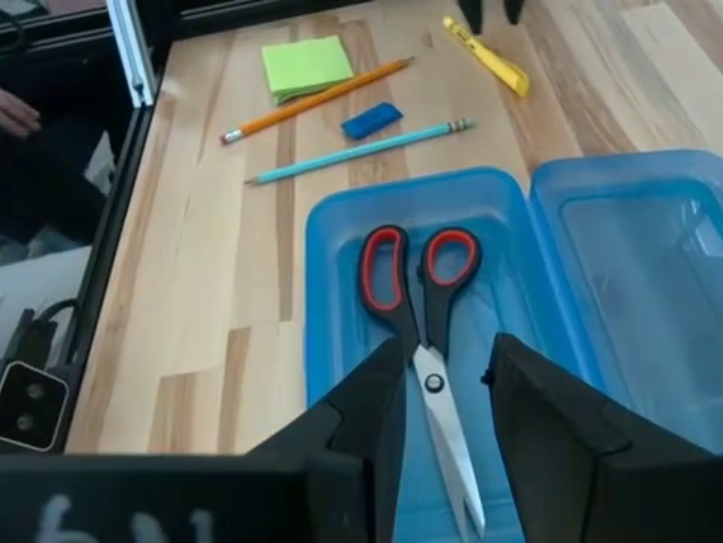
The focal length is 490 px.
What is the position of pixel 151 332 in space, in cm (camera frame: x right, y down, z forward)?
(-14.2, 4.2, 34.4)

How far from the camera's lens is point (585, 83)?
0.395 metres

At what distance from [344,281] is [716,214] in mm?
245

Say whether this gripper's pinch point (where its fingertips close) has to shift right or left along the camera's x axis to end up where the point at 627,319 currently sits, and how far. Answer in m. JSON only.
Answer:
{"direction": "right", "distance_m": 0.137}

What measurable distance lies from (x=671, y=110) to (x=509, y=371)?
0.375 meters

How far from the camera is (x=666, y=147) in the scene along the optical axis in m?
0.339

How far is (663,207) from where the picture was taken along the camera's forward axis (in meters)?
0.307

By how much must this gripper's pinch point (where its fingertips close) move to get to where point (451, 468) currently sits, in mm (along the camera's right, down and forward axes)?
(26, 82, 138)

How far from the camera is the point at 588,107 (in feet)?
1.243

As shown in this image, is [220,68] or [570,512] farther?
[220,68]

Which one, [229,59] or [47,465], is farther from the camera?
[229,59]

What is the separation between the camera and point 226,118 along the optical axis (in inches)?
18.27

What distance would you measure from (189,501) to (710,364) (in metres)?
0.298

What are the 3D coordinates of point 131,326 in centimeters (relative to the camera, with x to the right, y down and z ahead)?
(-15.8, 3.8, 35.0)

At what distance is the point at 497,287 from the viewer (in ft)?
0.995

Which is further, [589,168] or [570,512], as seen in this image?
[589,168]

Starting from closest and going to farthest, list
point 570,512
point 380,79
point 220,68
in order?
point 570,512 → point 380,79 → point 220,68

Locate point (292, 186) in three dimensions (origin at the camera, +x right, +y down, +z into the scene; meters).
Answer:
(-0.054, -0.068, 0.396)

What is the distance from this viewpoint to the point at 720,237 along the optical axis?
0.288 m

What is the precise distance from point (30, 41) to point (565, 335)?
0.657 meters

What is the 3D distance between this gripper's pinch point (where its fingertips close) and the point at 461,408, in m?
0.172

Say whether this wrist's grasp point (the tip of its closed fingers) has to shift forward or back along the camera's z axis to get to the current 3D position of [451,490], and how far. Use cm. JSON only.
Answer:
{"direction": "forward", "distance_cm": 13.4}

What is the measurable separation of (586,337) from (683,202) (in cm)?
13.1

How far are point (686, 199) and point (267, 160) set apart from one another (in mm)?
319

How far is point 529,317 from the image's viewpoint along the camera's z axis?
0.941 ft

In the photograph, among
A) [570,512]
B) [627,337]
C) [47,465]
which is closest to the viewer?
[47,465]

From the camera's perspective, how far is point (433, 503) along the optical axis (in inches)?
9.58
